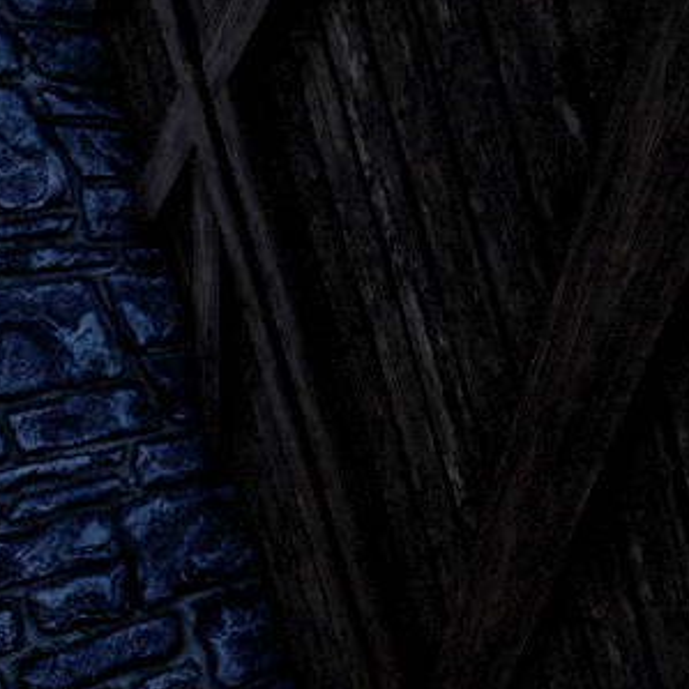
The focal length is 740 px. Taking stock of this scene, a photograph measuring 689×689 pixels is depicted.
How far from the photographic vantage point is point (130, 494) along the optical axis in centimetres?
398

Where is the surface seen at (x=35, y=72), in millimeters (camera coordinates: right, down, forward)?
(-1486, -1293, 4380)

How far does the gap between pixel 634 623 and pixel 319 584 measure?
1973mm

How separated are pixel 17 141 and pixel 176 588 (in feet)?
7.77

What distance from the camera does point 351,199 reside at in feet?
8.11

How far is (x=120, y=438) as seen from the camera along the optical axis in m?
4.04

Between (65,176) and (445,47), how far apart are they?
9.41 ft

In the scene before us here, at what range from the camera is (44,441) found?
390 cm

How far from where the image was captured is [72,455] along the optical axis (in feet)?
12.9

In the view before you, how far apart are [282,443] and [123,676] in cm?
150

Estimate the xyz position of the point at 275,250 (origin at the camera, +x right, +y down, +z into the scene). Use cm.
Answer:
(-22, -31, 286)

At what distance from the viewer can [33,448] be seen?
12.7 feet

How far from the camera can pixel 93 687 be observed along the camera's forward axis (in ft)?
12.0

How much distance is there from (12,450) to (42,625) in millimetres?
849

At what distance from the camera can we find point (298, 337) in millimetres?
2807

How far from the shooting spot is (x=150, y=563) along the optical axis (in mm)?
3920

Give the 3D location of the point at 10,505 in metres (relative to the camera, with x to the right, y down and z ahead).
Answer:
(-1.54, 0.81, 3.76)

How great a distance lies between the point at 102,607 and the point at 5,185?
2.13 meters
